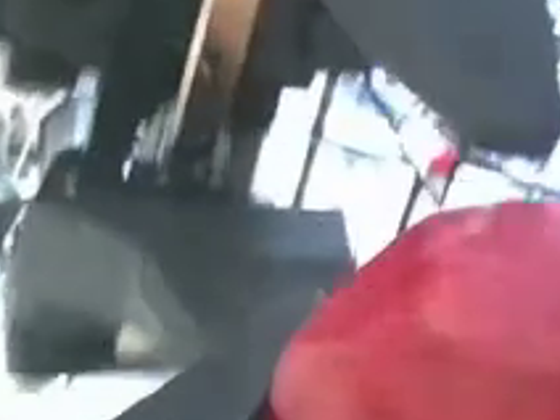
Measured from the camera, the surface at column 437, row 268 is 7cm away.
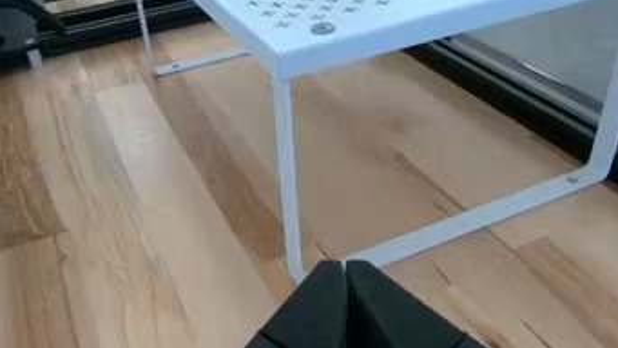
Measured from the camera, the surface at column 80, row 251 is 34cm away.
